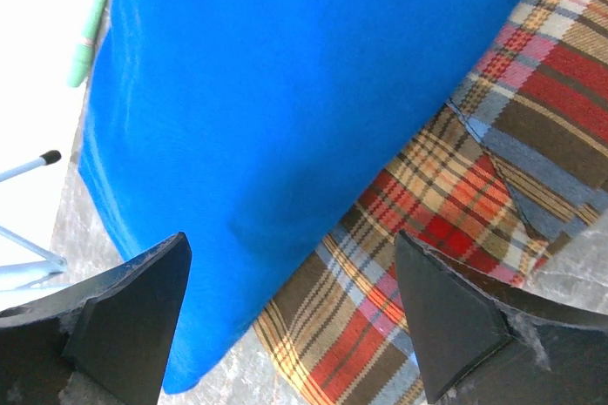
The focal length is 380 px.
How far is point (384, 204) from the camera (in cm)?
15.7
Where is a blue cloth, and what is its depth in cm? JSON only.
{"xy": [267, 89], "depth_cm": 15.8}
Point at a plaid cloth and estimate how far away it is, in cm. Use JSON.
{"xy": [537, 145], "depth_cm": 12.4}
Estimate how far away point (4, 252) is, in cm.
47.8
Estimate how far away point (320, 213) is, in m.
0.167
